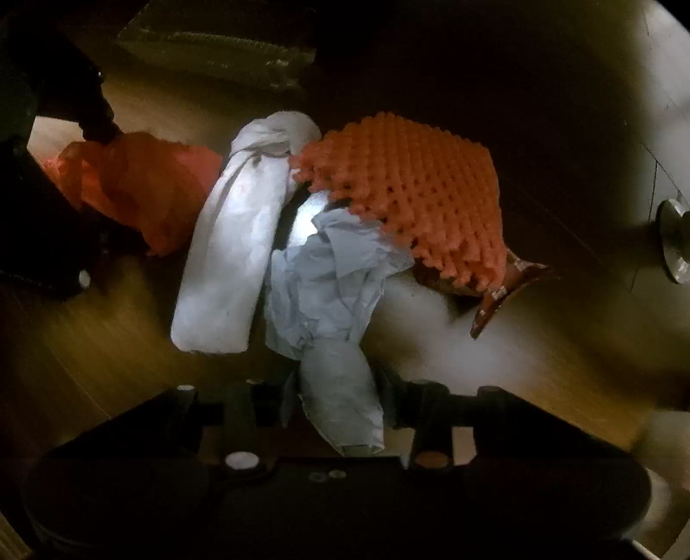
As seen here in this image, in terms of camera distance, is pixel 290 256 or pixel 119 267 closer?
pixel 290 256

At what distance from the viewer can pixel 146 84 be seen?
7.70 inches

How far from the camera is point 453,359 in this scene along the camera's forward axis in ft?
0.608

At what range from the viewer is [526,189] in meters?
0.188

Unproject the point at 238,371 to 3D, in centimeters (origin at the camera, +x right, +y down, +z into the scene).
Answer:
(-6.3, 4.8, 18.6)

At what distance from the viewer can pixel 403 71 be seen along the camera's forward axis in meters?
0.190

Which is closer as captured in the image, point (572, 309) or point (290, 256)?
point (290, 256)

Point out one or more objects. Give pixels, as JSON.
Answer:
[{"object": "brown wrapper", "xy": [505, 293]}, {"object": "orange foam net", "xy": [423, 185]}]

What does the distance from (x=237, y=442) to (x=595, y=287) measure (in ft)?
0.822

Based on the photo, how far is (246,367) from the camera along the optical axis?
0.607 feet

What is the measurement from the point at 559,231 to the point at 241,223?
0.211 m

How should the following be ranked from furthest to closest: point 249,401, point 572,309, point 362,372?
point 572,309, point 362,372, point 249,401

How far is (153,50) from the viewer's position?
193 mm

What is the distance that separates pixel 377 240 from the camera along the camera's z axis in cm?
13.6

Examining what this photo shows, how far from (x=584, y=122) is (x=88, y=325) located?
445mm

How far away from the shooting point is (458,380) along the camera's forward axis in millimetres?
184

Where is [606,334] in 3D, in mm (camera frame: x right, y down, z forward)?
(210, 33, 185)

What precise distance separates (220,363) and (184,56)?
25.4 centimetres
